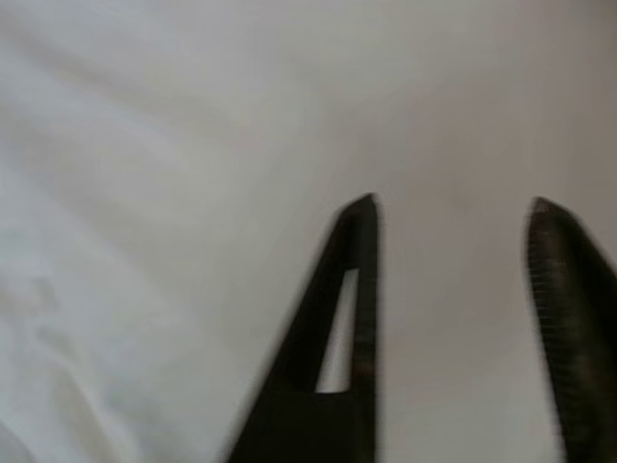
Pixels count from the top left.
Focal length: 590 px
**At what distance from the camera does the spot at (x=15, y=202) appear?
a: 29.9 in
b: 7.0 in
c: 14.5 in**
c

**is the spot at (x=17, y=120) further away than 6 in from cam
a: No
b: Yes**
b

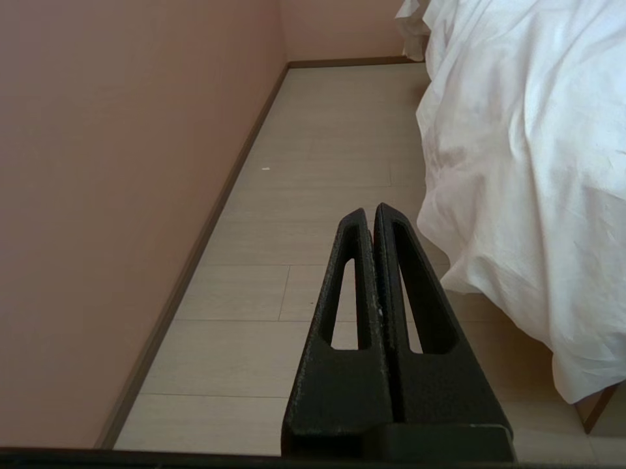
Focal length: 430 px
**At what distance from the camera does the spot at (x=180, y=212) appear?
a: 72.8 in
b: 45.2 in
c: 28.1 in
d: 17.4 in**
b

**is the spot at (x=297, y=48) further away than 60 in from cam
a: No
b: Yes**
b

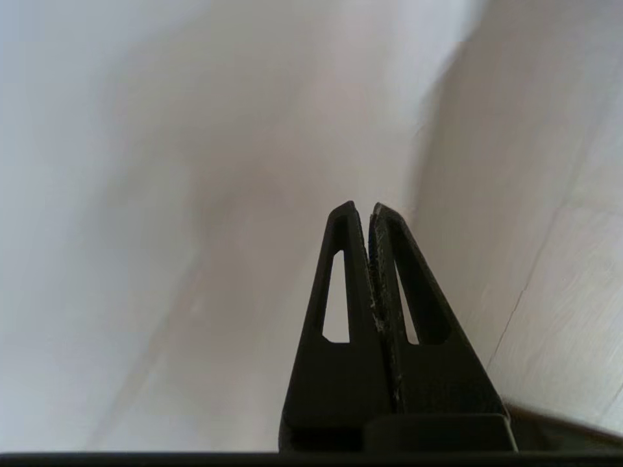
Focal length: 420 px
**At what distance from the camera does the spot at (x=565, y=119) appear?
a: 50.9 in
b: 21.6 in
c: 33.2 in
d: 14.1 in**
b

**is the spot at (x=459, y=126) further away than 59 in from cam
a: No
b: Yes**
a

